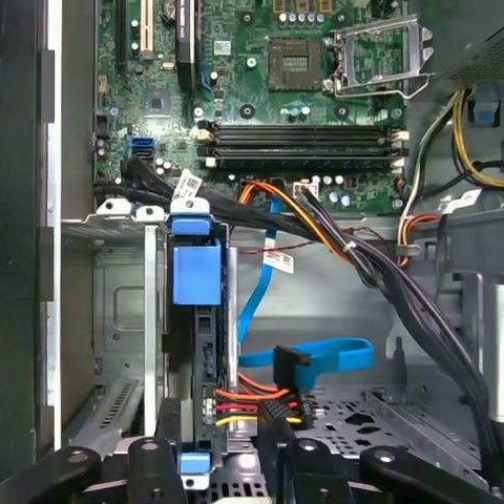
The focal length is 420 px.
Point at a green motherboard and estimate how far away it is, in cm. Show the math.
Location: (261, 68)
Endpoints: (97, 107), (403, 107)
Size in pixels = 403 - 97 = 306 px
Physical size ≈ 24.5 cm
Depth = focal length · physical size / size in pixels = 420 · 24.5 / 306 = 33.6 cm
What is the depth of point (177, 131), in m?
0.330
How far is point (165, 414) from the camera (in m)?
0.141
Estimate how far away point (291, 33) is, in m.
0.332
